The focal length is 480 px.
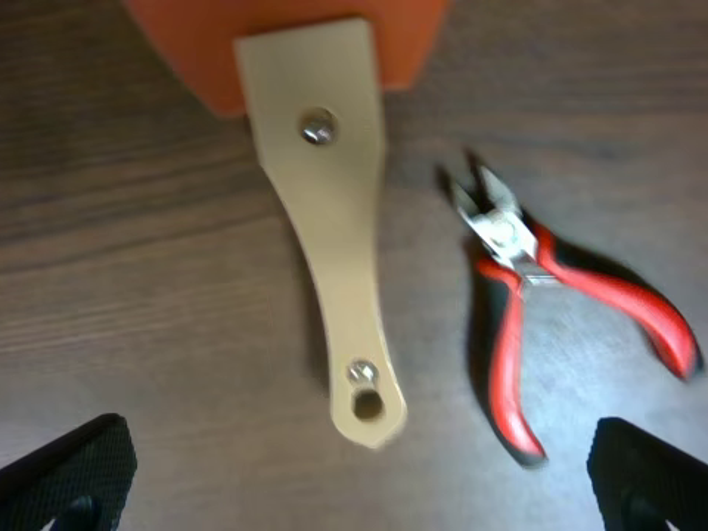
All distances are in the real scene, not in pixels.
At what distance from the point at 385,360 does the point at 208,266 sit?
0.065 meters

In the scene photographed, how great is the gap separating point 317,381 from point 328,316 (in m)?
0.035

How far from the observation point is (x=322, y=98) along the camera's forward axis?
0.125m

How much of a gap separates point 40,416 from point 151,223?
0.282 feet

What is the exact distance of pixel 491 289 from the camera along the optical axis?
0.155 m

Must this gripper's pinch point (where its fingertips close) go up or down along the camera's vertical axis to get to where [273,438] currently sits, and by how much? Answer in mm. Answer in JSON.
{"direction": "down", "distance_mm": 30}

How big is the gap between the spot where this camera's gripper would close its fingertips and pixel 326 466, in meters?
0.097

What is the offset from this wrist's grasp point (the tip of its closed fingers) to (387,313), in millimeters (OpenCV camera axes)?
(11, -18, 68)

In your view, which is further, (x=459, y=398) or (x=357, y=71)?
(x=459, y=398)

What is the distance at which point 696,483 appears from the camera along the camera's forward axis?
2.60 inches

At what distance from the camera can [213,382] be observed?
169mm

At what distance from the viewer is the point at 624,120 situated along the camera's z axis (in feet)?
0.479

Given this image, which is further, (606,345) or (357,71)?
(606,345)

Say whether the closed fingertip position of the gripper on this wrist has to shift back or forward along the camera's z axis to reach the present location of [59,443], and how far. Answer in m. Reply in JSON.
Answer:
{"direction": "back", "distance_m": 0.017}

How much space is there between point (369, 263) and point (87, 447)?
0.278 ft

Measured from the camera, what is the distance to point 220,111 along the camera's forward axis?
12.8 centimetres

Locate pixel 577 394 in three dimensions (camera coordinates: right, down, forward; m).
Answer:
(0.083, 0.048, 0.176)

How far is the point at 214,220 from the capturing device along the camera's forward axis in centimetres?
15.1

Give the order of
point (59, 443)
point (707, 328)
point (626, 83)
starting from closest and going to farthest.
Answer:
1. point (59, 443)
2. point (626, 83)
3. point (707, 328)

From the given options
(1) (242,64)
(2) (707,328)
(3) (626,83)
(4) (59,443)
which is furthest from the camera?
(2) (707,328)

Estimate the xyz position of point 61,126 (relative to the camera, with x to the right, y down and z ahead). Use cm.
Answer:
(-8.6, -4.1, 14.0)

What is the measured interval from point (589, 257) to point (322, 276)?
3.54 inches

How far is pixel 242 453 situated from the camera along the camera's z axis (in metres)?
0.179

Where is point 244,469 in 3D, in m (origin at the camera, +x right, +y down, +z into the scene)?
(-0.042, 0.077, 0.181)

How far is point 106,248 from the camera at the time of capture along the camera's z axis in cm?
15.3

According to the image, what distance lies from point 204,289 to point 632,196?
0.468ft

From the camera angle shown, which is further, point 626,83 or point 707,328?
point 707,328
